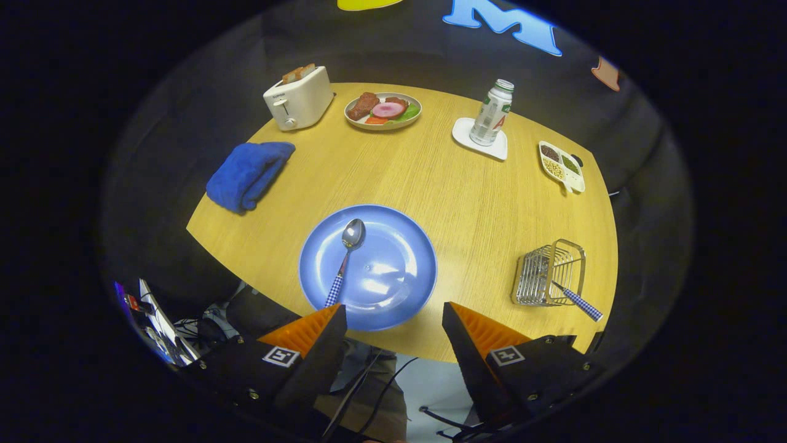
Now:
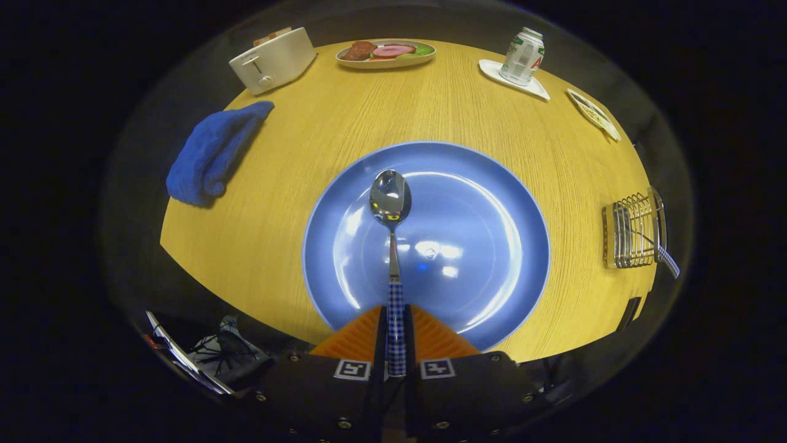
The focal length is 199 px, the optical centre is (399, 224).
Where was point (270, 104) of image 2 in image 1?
[292, 147]
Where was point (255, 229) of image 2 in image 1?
[272, 238]
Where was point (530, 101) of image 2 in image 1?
[484, 163]
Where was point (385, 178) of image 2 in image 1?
[353, 223]
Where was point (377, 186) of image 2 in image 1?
[348, 226]
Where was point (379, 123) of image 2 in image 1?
[359, 184]
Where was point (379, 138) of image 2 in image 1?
[355, 195]
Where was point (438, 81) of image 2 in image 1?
[412, 148]
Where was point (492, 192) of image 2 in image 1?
[410, 239]
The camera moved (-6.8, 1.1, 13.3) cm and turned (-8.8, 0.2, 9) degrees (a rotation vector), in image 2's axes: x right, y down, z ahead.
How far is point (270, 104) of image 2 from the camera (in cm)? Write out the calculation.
In image 1: (292, 147)
Lens distortion: too large to triangulate
Estimated depth ≈ 21.5 cm
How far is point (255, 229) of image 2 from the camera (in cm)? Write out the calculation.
In image 1: (272, 238)
Lens distortion: too large to triangulate
Estimated depth ≈ 17.8 cm
